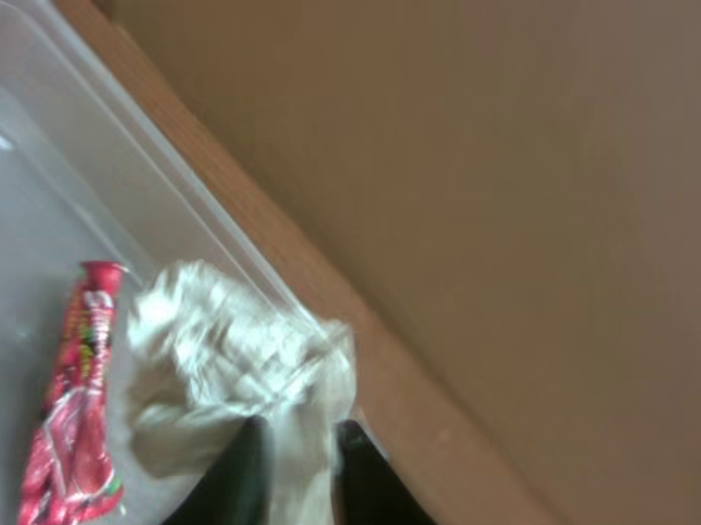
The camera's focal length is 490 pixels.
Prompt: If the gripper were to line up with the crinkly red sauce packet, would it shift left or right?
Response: left

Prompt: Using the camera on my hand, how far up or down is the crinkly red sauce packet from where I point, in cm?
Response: down 13.7 cm

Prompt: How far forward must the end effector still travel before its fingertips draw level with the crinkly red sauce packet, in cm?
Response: 10.0 cm

